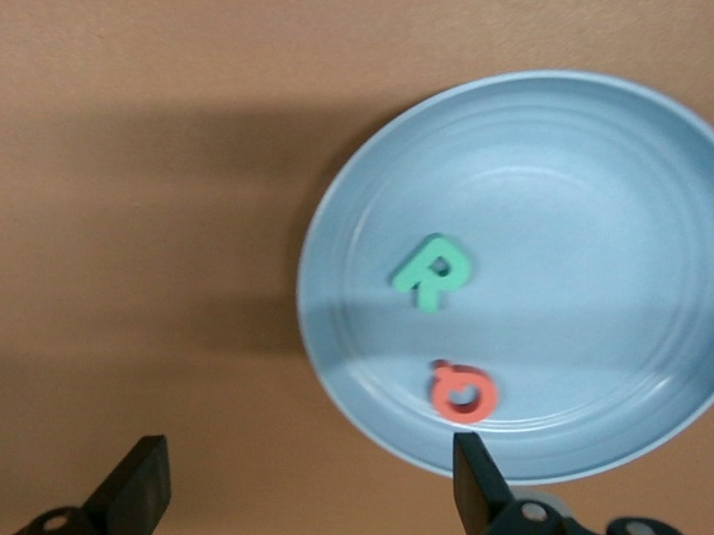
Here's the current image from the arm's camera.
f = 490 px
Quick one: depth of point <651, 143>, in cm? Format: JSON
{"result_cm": 20.0}
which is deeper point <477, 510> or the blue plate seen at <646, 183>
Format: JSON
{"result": "blue plate seen at <646, 183>"}
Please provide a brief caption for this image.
Two colourful letter pieces on a blue plate
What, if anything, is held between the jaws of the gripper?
Nothing is held.
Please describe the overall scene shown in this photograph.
A round light blue plate rests on a plain brown surface, with a green letter R and a red letter-shaped piece lying on it. Two black gripper fingers are visible along the bottom edge, and a shadow falls across the surface to the left of the plate.
